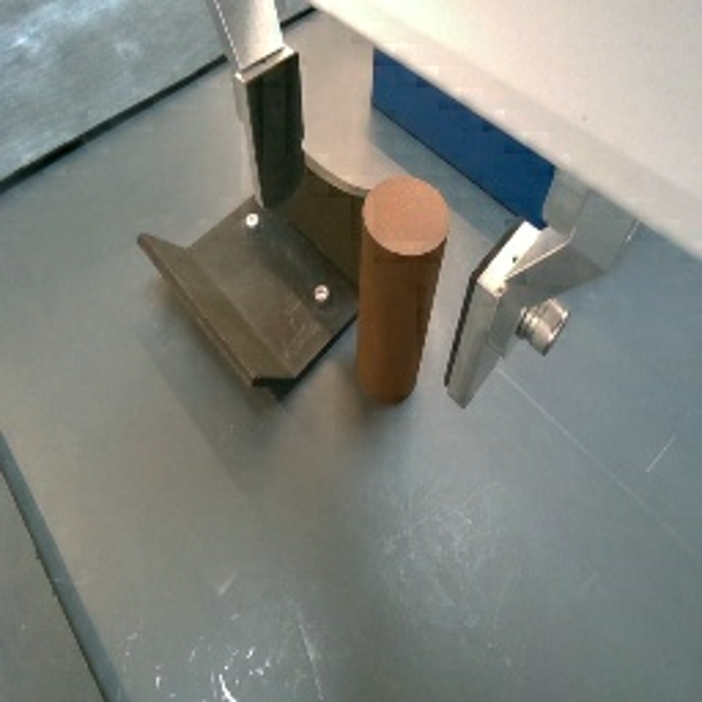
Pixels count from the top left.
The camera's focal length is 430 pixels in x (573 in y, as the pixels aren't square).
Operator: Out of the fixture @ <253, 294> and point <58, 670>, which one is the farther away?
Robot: The farther one is the fixture @ <253, 294>.
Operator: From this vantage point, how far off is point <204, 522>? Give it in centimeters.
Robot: Somewhere near 23.6 centimeters.
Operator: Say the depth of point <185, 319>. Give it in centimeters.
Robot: That's 29.5 centimeters.
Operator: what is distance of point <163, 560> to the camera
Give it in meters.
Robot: I'd estimate 0.227 meters.
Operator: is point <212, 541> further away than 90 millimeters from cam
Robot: yep
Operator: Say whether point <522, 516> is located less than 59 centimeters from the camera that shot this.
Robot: yep
